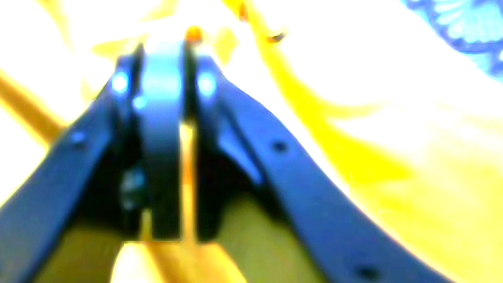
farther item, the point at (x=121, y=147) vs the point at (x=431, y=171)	the point at (x=431, y=171)
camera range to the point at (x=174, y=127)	3.6in
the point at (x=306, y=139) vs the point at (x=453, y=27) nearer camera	the point at (x=306, y=139)
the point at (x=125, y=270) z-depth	6.3in
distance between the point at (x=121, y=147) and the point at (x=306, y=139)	3.2in
